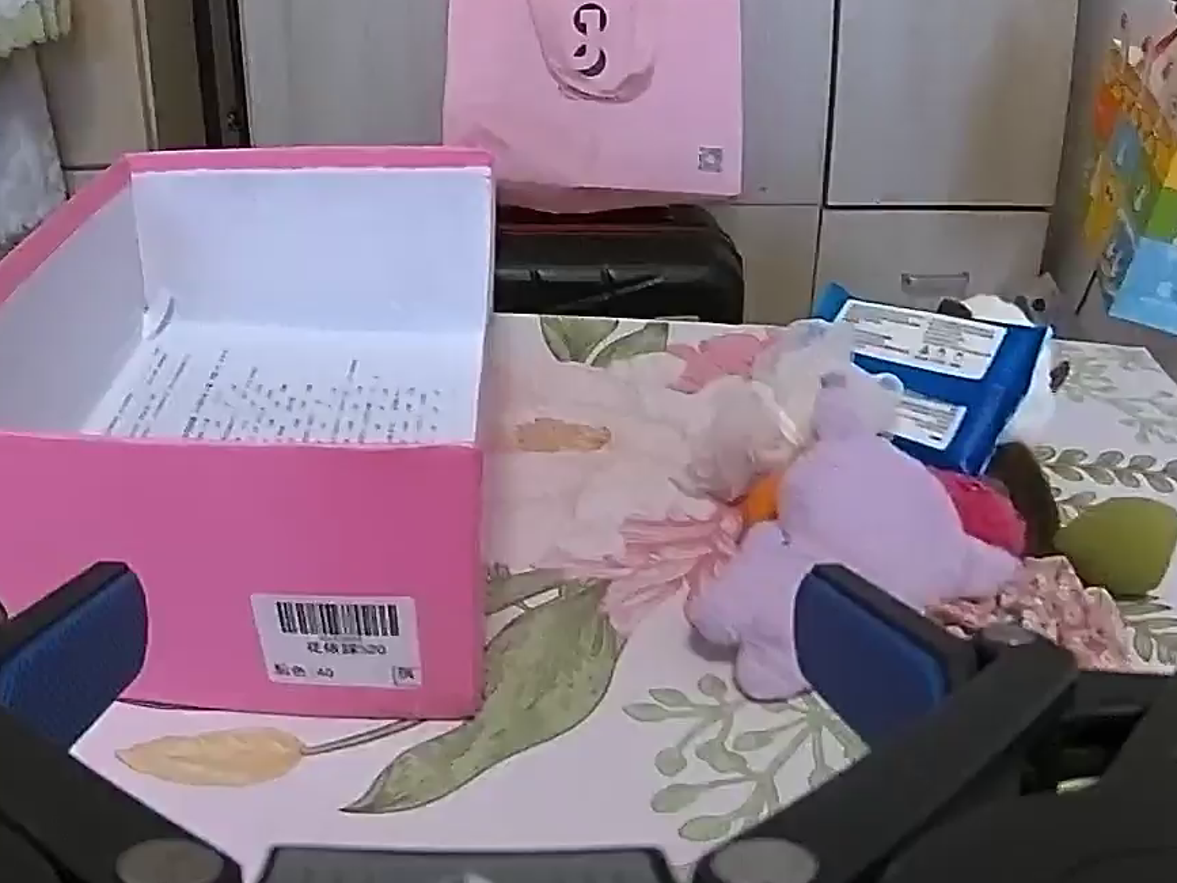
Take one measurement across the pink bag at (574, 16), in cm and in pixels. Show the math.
Real span ≈ 30.7 cm
Endpoints: (450, 16), (739, 16)
Span in pixels = 739 − 450 = 289 px
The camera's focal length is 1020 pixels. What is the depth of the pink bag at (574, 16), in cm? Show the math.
Depth = focal length × real span / span in pixels = 1020 × 30.7 / 289 = 108.4 cm
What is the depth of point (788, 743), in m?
0.301
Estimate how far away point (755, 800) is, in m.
0.281
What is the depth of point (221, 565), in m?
0.288
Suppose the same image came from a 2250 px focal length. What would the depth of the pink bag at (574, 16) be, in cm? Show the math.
Depth = focal length × real span / span in pixels = 2250 × 30.7 / 289 = 239.0 cm
